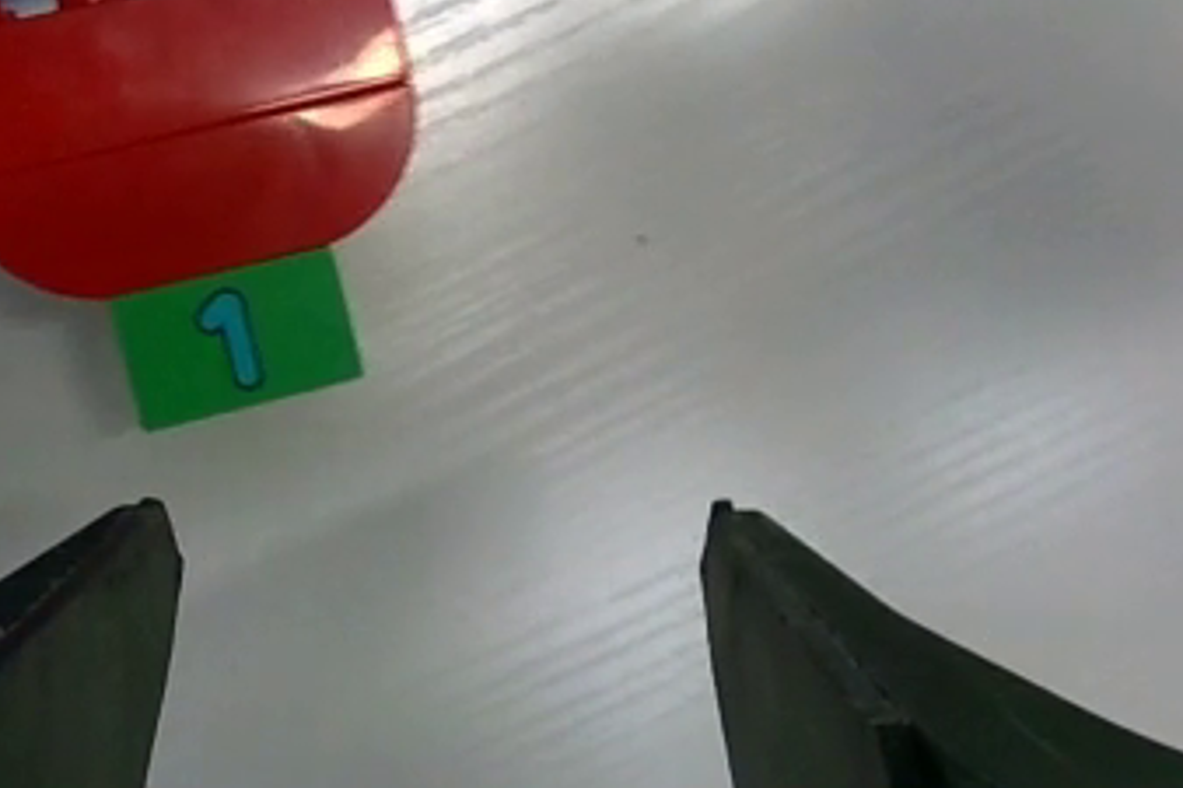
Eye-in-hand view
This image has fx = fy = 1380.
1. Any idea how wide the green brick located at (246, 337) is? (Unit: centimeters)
1.8 centimeters
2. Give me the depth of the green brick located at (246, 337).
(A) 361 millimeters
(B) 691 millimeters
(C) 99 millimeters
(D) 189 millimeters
D
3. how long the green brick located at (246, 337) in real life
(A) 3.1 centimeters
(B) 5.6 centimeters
A
